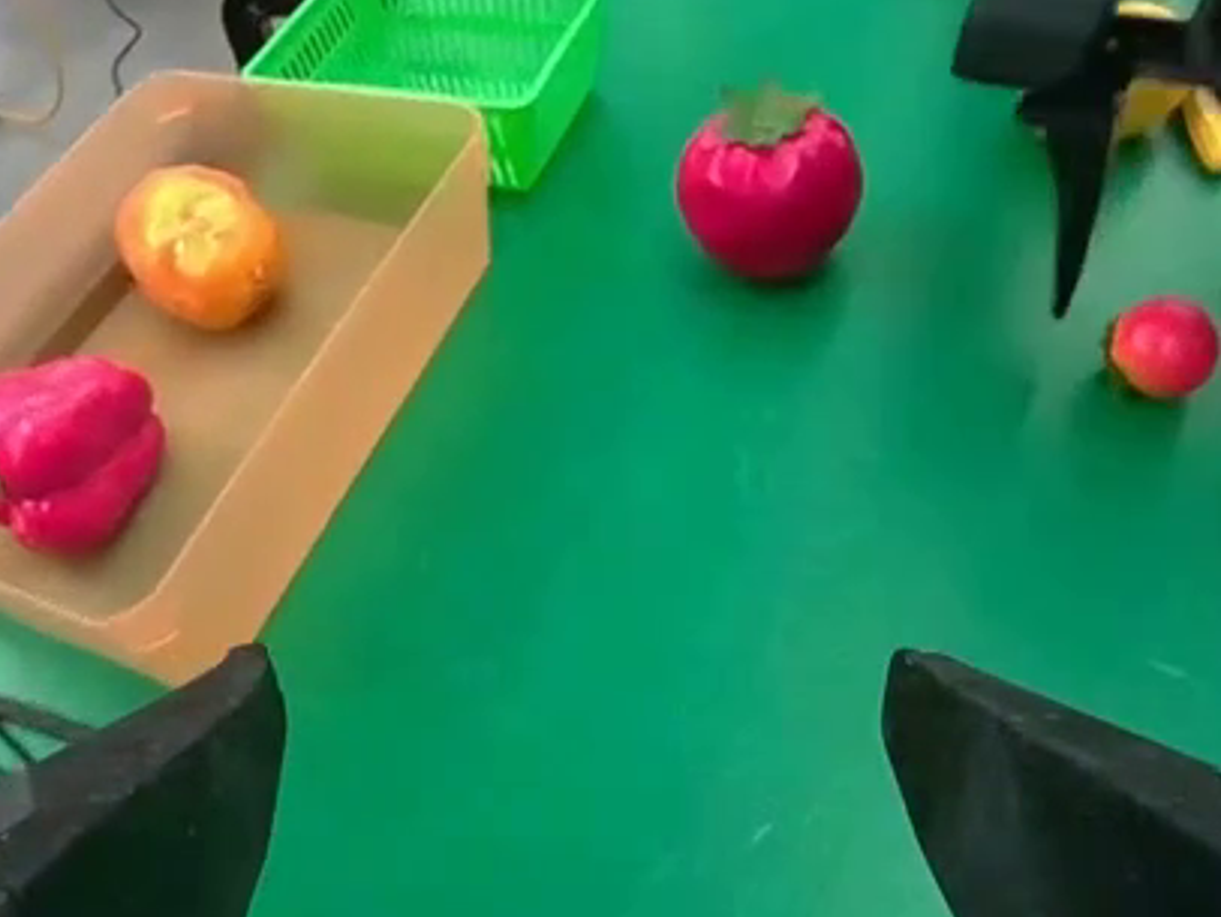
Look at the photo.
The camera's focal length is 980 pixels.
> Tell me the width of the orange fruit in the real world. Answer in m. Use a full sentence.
The real width of the orange fruit is roughly 0.06 metres.
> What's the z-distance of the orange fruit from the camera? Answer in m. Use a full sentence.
The orange fruit has a depth from the camera of 0.40 metres.
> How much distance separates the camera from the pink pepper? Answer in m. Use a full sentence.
The pink pepper appears at a camera distance of 0.34 metres.
